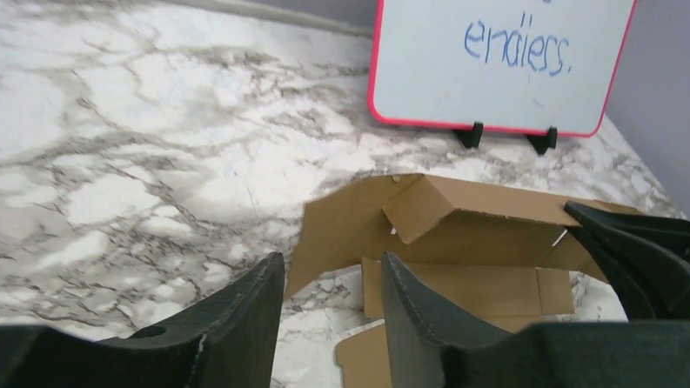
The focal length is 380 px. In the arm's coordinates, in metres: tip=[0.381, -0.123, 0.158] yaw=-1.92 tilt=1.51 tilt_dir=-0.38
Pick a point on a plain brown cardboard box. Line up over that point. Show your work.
Plain brown cardboard box: pixel (460, 224)
Spot straight below the gripper: (257, 355)
Offset right in the image ≈ 0.141 m
Offset up in the image ≈ 0.103 m
Image right, in the arm's axes = (cos(yaw), sin(yaw)) = (cos(-1.92), sin(-1.92)) = (-0.342, -0.940)
Image up, in the arm's axes = (-sin(yaw), cos(yaw)) = (0.940, -0.342)
Move = offset right × image right + offset up × image up = 0.141 × (-0.342, -0.940) + 0.103 × (0.940, -0.342) = (0.049, -0.168) m
New position = tip + move = (0.381, -0.123) + (0.049, -0.168) = (0.430, -0.291) m
Length of the move = √(0.049² + (-0.168)²) = 0.175 m
Lined up before moving (within 0.02 m)? 0.175 ≥ 0.02, so no
